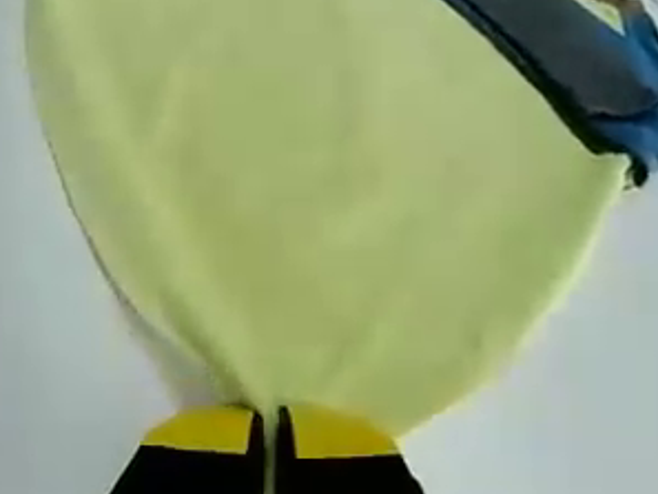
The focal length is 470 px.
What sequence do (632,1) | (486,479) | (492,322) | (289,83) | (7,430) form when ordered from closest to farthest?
(7,430)
(486,479)
(492,322)
(289,83)
(632,1)

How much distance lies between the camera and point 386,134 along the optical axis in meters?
0.175

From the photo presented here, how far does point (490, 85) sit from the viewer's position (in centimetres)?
20.3

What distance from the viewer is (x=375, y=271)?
149 millimetres

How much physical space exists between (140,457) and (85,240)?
0.257ft

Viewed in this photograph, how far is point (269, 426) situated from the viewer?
115mm

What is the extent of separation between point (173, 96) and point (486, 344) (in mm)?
143

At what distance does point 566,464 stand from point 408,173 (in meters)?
0.119

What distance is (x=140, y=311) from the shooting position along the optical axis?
0.421 feet

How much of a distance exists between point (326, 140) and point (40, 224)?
0.105 m

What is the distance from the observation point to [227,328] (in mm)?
126

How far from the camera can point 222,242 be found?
14.0 centimetres

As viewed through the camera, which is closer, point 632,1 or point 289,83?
point 289,83

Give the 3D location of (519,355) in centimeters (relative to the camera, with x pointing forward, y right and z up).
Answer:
(14.6, 6.4, -3.7)

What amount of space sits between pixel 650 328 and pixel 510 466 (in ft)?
0.291

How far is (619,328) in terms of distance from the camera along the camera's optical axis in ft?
0.520

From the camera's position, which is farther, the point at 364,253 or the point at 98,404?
the point at 364,253

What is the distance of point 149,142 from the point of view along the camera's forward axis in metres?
0.153

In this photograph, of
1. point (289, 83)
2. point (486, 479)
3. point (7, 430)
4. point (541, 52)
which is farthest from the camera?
point (541, 52)

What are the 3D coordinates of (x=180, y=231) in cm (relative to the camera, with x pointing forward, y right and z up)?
(13.9, -4.5, 0.4)

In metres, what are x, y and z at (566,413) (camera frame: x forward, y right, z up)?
(0.140, 0.082, -0.058)

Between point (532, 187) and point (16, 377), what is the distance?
19.5 cm
